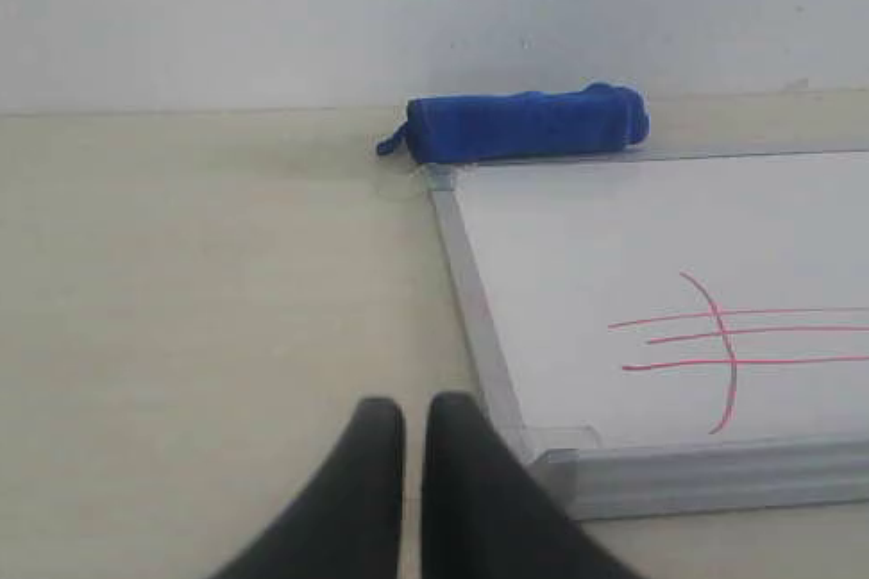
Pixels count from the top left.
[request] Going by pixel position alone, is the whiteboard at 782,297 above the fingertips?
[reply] yes
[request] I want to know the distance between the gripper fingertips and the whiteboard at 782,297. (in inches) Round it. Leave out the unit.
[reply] 15
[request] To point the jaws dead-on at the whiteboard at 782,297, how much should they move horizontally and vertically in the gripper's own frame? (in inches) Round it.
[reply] right: 7, down: 4
